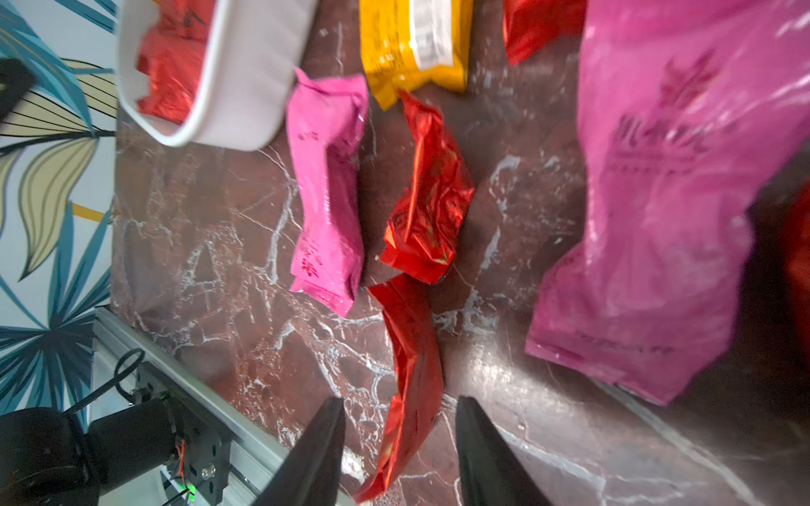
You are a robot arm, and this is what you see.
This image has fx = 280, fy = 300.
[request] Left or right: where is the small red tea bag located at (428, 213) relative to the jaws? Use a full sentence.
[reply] In this image, the small red tea bag located at (428, 213) sits on the gripper's right.
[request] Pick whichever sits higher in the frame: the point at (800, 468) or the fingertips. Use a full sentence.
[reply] The fingertips are higher in the frame.
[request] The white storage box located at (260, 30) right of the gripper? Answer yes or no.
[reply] no
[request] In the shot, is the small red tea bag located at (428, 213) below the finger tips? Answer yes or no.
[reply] No.
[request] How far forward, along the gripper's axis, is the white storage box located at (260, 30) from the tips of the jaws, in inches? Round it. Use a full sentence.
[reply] Looking down the gripper's axis, the fingertips are behind the white storage box located at (260, 30) by 6 in.
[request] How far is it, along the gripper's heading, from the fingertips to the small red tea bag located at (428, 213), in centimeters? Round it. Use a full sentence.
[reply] The small red tea bag located at (428, 213) lies ahead of the gripper tips, along the gripper axis, by 7 cm.
